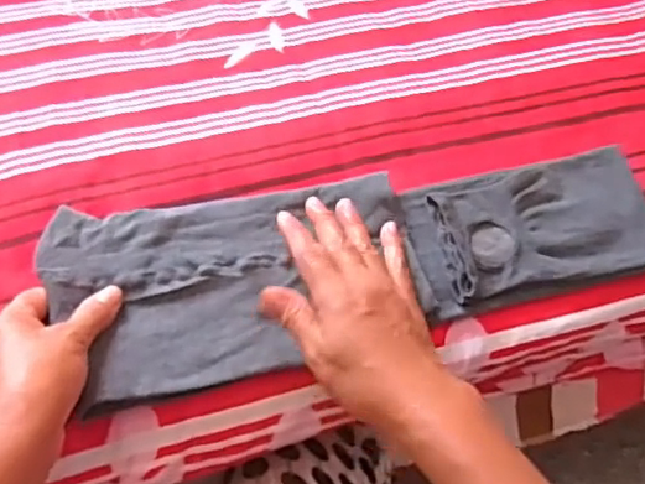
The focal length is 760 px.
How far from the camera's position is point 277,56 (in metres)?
0.648

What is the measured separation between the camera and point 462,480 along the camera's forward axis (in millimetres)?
421

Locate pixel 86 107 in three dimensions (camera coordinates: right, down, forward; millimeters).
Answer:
(-190, -110, 609)

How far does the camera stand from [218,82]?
632mm

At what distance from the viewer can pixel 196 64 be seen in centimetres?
63.5

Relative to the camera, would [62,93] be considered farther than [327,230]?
Yes

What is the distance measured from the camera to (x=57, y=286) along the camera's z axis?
0.513m

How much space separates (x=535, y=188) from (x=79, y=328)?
0.347m

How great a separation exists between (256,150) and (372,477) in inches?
10.30

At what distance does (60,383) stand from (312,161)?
0.835ft

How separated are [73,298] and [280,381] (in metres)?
0.147

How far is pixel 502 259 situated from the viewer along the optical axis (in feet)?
1.841

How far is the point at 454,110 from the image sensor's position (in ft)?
2.033

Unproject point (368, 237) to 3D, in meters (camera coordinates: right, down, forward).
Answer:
(0.033, -0.005, 0.548)

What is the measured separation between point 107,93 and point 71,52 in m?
0.055

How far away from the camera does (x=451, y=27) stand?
0.672m

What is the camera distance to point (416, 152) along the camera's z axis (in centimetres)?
59.8

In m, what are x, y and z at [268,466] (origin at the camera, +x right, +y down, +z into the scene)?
(-0.038, 0.156, 0.560)

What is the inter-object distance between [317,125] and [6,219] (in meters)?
0.242

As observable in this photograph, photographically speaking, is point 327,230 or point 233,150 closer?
point 327,230
